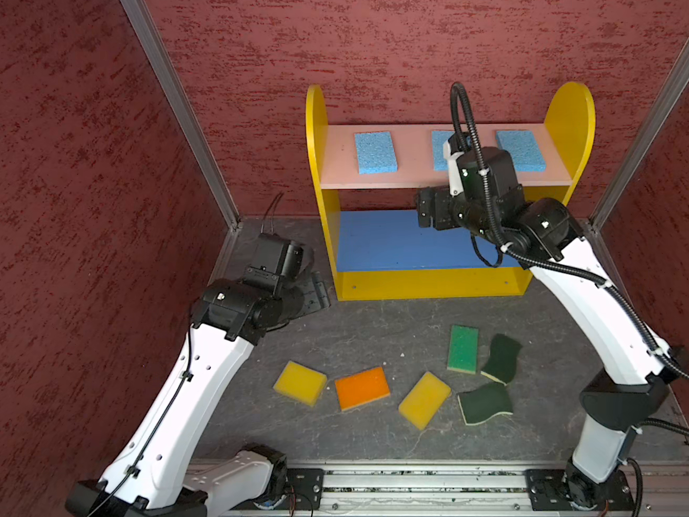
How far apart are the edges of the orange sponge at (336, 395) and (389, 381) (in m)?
0.123
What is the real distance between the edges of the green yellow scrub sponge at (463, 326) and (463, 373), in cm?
11.6
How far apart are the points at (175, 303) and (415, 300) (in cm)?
62.0
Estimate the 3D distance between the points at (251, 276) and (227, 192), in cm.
78.9
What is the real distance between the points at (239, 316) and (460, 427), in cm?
59.4
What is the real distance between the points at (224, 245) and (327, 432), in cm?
71.0
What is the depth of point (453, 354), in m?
0.933
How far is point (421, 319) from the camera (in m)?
1.008
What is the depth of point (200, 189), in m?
1.091
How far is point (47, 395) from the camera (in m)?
0.617
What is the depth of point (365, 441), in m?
0.819
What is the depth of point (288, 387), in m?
0.869
